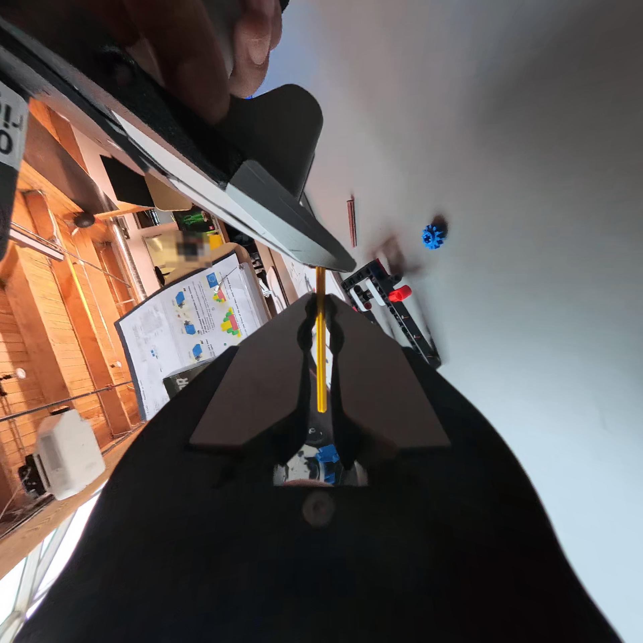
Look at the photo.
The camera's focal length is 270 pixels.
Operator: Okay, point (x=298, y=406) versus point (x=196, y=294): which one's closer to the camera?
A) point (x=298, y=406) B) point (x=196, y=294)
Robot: A) point (x=298, y=406)
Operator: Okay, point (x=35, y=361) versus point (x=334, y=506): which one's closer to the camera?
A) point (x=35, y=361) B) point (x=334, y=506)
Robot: B) point (x=334, y=506)
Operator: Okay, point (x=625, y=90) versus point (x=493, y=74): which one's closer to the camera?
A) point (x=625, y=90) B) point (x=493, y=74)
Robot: A) point (x=625, y=90)
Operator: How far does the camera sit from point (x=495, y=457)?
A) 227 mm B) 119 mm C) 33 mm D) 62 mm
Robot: D) 62 mm
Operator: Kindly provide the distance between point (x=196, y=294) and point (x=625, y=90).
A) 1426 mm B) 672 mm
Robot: B) 672 mm
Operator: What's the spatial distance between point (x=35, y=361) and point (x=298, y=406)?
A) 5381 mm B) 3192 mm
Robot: A) 5381 mm
